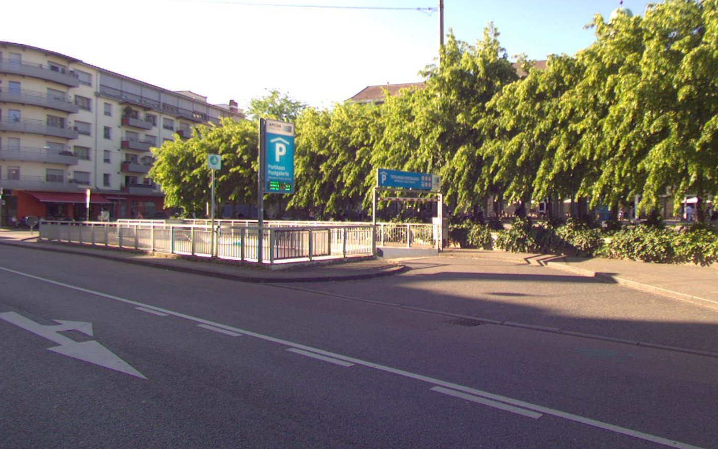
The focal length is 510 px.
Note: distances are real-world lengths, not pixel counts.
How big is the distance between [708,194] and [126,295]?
14.1 metres

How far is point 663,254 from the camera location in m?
13.5

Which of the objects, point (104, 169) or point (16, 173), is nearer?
point (16, 173)

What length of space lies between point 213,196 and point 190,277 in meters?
21.5

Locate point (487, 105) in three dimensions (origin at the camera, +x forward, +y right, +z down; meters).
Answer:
(18.13, 4.69, -4.20)

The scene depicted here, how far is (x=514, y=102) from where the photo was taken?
56.2 ft

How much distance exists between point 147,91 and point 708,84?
6955cm

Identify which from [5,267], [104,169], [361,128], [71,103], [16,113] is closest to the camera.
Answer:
[5,267]

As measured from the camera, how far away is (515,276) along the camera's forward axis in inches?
490

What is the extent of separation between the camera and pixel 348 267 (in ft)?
46.5

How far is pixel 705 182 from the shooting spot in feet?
43.1

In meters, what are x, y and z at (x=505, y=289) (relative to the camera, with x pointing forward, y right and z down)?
(10.39, 3.02, 1.30)

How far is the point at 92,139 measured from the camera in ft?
203

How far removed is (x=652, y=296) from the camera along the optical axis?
937cm

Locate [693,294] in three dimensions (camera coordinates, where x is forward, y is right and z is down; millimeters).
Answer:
(8922, 6017, 1226)

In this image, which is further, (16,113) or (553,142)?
(16,113)

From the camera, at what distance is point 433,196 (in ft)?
68.0

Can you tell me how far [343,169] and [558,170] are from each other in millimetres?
13695

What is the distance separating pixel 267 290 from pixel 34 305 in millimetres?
4068

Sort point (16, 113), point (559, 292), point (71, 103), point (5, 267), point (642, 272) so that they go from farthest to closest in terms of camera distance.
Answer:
1. point (71, 103)
2. point (16, 113)
3. point (5, 267)
4. point (642, 272)
5. point (559, 292)

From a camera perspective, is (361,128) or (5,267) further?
(361,128)

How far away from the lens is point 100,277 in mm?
13193

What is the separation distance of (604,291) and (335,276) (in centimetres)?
590
